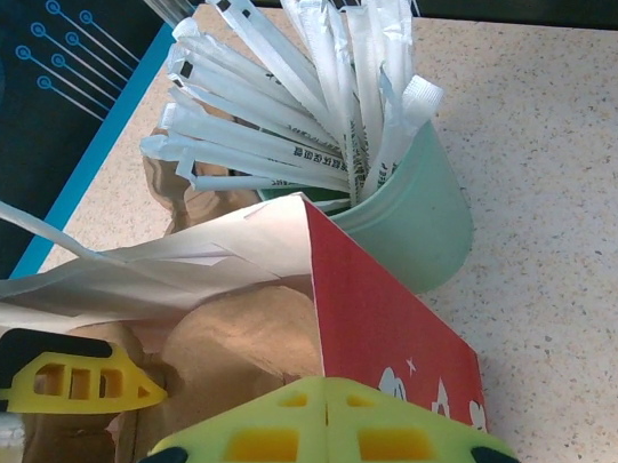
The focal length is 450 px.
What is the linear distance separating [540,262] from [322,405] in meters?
0.296

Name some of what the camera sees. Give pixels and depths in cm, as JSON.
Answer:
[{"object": "pale green cup", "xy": [416, 216], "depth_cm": 26.0}, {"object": "gift bag", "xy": [392, 337], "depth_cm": 14.6}]

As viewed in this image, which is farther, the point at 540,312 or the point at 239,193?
the point at 540,312

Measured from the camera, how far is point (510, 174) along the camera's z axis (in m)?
0.355

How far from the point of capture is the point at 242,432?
0.070 m

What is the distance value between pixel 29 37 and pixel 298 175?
0.532 metres

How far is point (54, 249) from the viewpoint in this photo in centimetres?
62.9

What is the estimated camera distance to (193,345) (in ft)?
0.603

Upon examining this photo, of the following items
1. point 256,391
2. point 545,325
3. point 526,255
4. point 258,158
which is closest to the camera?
point 256,391

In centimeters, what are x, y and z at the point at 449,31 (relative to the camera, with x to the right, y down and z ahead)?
(13.8, -19.6, 43.4)

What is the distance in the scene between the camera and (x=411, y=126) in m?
0.188

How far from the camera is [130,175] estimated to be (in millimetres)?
603

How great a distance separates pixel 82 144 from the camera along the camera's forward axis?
27.36 inches

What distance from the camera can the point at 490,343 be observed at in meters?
0.317

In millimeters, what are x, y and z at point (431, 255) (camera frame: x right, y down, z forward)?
(84, 16, 305)

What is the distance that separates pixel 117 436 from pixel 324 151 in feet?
0.653

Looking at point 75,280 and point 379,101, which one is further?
point 379,101

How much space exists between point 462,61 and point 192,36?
10.82 inches
